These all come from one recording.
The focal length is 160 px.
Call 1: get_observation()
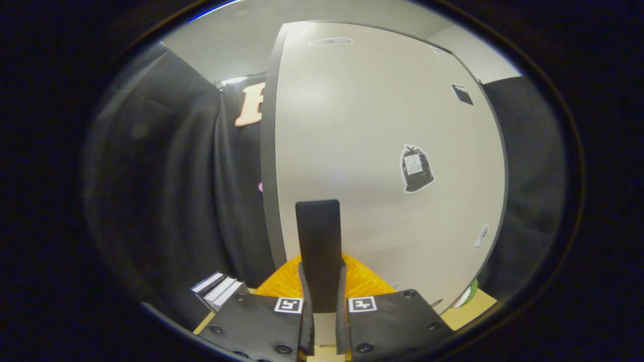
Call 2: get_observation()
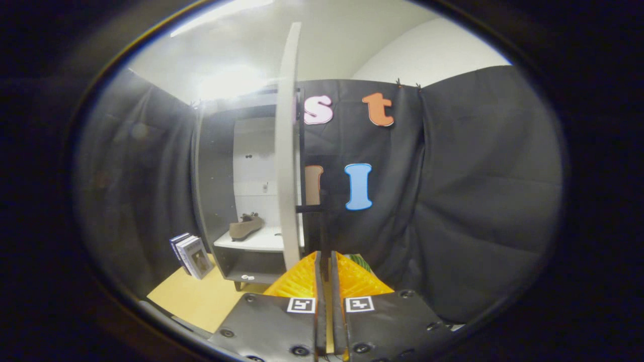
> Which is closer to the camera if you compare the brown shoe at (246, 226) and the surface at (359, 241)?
The brown shoe at (246, 226).
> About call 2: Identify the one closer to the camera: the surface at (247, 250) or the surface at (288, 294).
The surface at (288, 294).
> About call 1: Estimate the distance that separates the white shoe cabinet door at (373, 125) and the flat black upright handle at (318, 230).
Around 4.6 in.
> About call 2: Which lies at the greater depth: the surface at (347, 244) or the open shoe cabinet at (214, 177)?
The surface at (347, 244).
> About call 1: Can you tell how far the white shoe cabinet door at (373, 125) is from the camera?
Around 5.6 in.
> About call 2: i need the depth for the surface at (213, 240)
Around 19.3 in.
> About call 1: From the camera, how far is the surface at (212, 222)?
Around 26.3 in.
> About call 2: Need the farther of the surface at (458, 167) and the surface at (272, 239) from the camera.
The surface at (458, 167).
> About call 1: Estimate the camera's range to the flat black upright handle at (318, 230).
Around 4.3 in.
